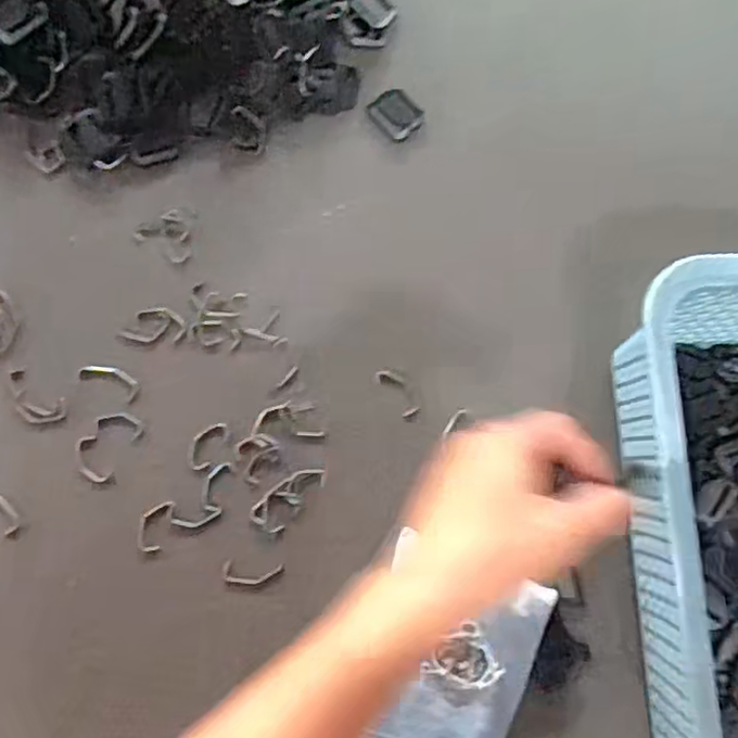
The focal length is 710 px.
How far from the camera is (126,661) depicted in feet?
1.54

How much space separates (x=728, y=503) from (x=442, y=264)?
0.27m

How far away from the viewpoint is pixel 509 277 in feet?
1.83

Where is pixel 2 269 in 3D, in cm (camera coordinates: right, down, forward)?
(-25.9, -7.0, 50.2)

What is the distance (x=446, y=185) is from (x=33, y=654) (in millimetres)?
444

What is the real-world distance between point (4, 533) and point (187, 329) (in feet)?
0.59

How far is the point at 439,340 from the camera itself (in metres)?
0.54

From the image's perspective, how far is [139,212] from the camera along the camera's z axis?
51.8 cm

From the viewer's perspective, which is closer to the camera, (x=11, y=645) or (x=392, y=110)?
(x=11, y=645)

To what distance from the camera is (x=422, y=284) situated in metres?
0.54

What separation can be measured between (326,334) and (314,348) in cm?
1.4

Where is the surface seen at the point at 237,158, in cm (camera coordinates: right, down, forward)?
(-9.9, -15.8, 53.2)

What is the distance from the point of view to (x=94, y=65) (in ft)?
1.70

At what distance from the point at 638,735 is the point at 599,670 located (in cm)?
5.2

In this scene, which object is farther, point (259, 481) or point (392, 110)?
point (392, 110)

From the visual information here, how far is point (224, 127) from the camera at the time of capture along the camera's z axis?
532mm

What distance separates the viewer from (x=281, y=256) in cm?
52.0

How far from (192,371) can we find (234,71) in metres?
0.23

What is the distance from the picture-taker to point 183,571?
48.1 cm

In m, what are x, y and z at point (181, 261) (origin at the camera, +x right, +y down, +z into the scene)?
(-0.136, -0.079, 0.516)
